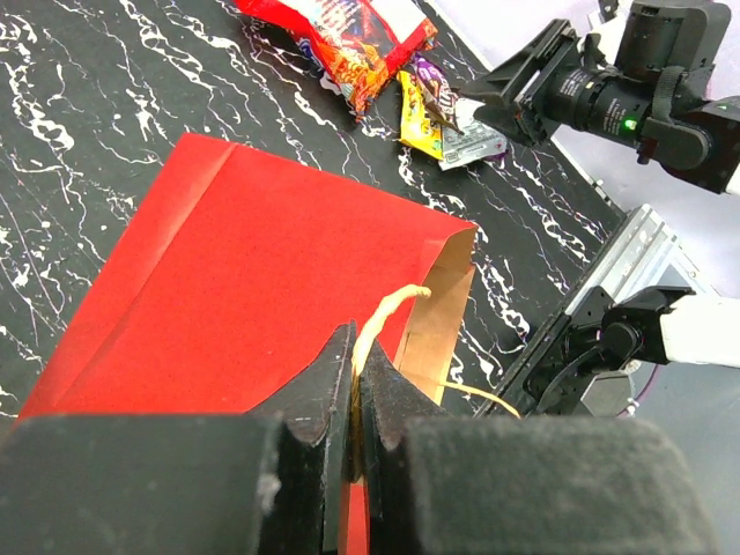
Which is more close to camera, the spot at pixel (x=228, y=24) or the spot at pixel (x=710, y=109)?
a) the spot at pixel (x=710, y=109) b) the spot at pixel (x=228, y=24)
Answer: a
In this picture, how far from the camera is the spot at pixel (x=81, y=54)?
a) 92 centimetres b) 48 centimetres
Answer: b
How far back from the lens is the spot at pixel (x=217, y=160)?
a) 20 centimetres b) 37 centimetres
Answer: b
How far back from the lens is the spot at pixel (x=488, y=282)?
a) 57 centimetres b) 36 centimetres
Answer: a
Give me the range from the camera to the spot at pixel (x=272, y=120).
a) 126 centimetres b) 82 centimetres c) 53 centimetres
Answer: c
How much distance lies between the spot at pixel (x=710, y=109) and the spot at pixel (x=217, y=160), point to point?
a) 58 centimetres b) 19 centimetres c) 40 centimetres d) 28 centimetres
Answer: c
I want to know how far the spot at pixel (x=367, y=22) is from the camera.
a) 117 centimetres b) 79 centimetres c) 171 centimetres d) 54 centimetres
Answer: d
